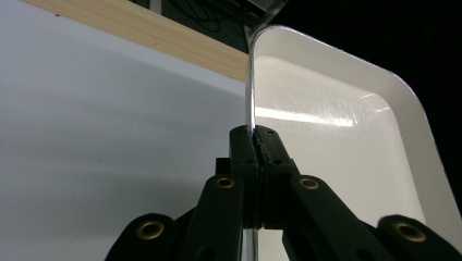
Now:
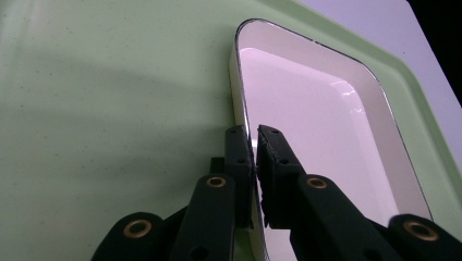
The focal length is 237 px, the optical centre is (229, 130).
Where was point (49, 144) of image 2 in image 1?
out of view
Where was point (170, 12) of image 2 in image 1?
out of view
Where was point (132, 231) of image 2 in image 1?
on the gripper
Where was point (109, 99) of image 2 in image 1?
out of view
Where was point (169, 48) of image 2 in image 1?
out of view
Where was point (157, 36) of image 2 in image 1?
out of view
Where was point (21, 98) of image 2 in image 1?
out of view
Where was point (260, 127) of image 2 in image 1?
on the gripper
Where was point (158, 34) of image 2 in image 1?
out of view
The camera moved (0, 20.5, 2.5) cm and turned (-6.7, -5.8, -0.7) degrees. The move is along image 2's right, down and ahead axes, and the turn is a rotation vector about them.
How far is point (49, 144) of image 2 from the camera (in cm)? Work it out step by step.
In image 1: out of view, so can't triangulate
Depth by eye ≈ 8.4 cm
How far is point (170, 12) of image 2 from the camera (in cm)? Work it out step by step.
In image 1: out of view, so can't triangulate
Depth by eye ≈ 13.6 cm
